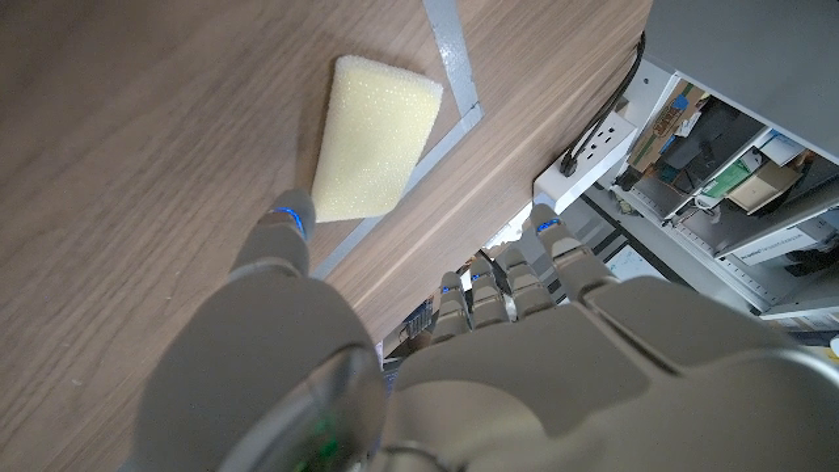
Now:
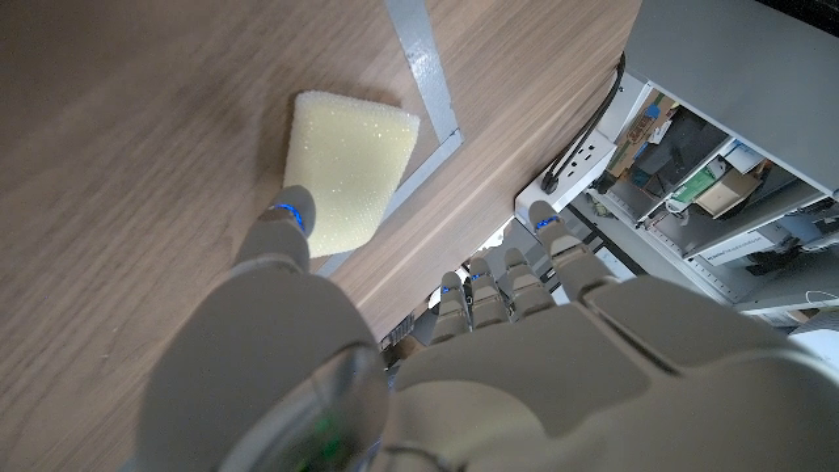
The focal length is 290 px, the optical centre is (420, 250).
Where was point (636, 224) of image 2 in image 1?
[663, 222]
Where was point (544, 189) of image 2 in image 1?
[563, 171]
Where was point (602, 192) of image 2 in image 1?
[626, 189]
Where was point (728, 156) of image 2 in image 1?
[763, 148]
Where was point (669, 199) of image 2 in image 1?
[698, 195]
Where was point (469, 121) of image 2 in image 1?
[489, 95]
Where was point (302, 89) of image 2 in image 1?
[341, 54]
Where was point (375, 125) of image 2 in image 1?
[403, 89]
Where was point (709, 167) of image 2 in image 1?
[743, 159]
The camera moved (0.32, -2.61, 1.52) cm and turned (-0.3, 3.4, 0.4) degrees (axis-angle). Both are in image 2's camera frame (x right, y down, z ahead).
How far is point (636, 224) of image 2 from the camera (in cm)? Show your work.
Match in image 1: (663, 222)
Lens distortion: small
Corrected for the turn = (663, 222) rotated by (0.3, -3.4, -0.4) degrees = (635, 220)
Shift in y = 220 - 224 = -4 px, too small to triangulate
Depth ≈ 177.5 cm
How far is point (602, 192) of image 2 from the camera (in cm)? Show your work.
Match in image 1: (626, 189)
Lens distortion: small
Corrected for the turn = (626, 189) rotated by (0.3, -3.4, -0.4) degrees = (601, 188)
Shift in y = 188 - 192 = -4 px, too small to triangulate
Depth ≈ 188.8 cm
